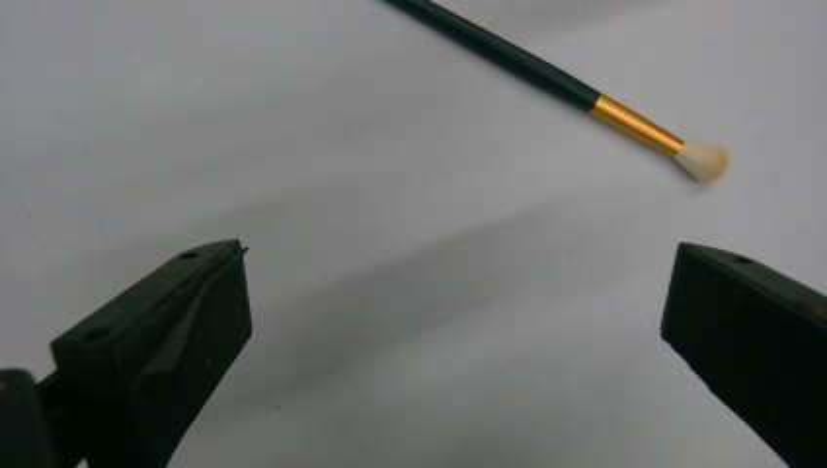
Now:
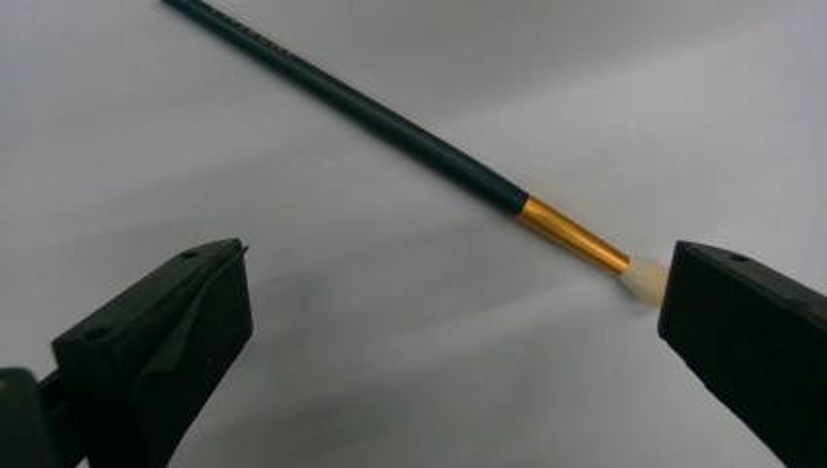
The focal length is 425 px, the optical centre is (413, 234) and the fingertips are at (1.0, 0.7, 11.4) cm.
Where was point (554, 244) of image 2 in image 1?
[620, 132]
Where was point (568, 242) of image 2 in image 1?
[633, 129]
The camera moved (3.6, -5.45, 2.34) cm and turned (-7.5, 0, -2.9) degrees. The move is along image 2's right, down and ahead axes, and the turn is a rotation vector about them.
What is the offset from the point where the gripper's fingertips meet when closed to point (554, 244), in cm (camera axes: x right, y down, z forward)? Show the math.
In image 1: (620, 132)
Lens distortion: small
Without the rotation = (620, 132) rotated by (7.5, 0, 2.9) degrees = (635, 82)
Disparity in y = 82 − 244 = -162 px
Pixels from centre = 82 − 234 = -152 px
Depth = (focal length × move down − pixels from centre × move ahead) / disparity = (425 × (-5.45) − (-152) × 2.34) / (-162) = (-2316.25 − (-355.68)) / (-162) = -1960.57 / (-162) = 12.1 cm
Right of the camera = (x − centre x) × depth / focal length = (554 − 413) × 12.1 / 425 = 4.0 cm
Down from the camera = (y − centre y) × depth / focal length = (244 − 234) × 12.1 / 425 = 0.3 cm
Offset = (right, down, depth) − fingertips = (4.0, 0.3, 12.1) − (1.0, 0.7, 11.4) = (3.0, -0.4, 0.7) cm
If I closed now, would that point be between the fingertips? maybe
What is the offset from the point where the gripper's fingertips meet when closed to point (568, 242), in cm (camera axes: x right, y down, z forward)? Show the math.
In image 1: (633, 129)
Lens distortion: small
Without the rotation = (633, 129) rotated by (7.5, 0, 2.9) degrees = (649, 80)
Disparity in y = 80 − 242 = -162 px
Pixels from centre = 80 − 234 = -154 px
Depth = (focal length × move down − pixels from centre × move ahead) / disparity = (425 × (-5.45) − (-154) × 2.34) / (-162) = (-2316.25 − (-360.36)) / (-162) = -1955.89 / (-162) = 12.1 cm
Right of the camera = (x − centre x) × depth / focal length = (568 − 413) × 12.1 / 425 = 4.4 cm
Down from the camera = (y − centre y) × depth / focal length = (242 − 234) × 12.1 / 425 = 0.2 cm
Offset = (right, down, depth) − fingertips = (4.4, 0.2, 12.1) − (1.0, 0.7, 11.4) = (3.4, -0.5, 0.7) cm
If I closed now, would that point be between the fingertips? maybe
